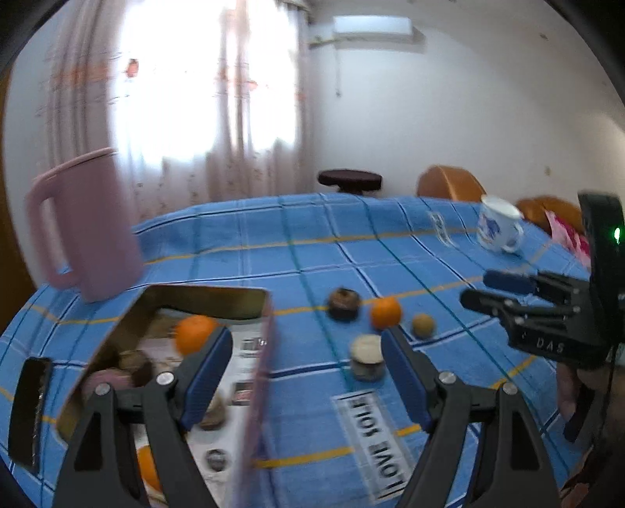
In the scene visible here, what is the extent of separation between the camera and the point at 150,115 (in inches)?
28.42

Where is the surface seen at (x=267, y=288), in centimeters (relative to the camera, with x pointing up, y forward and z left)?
(-2.6, 29.8, 4.8)

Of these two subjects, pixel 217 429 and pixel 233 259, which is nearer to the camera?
pixel 217 429

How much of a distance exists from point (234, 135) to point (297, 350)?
1.44 metres

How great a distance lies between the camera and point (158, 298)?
0.23 meters

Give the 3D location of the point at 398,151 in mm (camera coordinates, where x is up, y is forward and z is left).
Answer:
(1208, 2139, -963)

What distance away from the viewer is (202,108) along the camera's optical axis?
1.01 meters

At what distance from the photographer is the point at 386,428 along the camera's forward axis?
0.14m

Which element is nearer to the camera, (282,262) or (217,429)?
(217,429)

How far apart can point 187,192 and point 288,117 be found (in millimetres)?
1324

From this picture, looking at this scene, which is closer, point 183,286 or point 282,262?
point 183,286

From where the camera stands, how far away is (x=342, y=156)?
2.37 metres

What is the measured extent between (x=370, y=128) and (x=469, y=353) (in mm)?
2525

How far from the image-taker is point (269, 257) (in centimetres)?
36.2

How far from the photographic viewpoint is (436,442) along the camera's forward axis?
4.5 cm

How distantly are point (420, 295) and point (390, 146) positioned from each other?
7.826 ft

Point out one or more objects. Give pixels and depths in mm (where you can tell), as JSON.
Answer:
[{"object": "pink jug", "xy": [86, 227]}, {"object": "black phone", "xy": [29, 406]}, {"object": "pink tin box", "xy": [258, 375], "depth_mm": 147}]

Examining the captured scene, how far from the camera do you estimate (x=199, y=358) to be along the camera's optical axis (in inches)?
3.26
